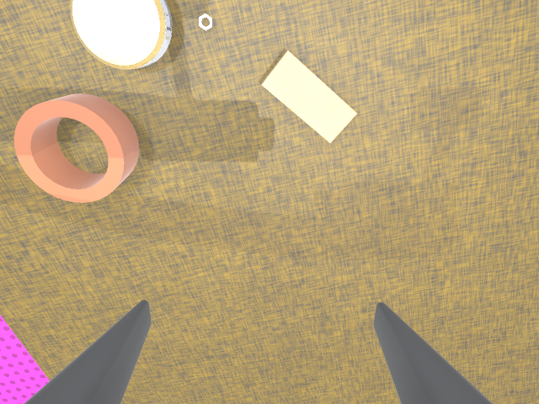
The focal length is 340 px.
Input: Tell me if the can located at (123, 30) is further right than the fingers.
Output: no
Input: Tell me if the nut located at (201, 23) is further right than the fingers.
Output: no
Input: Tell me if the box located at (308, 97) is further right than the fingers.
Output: yes
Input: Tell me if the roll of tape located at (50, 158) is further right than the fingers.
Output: no
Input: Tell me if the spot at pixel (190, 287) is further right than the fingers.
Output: no
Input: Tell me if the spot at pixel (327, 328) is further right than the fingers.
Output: yes
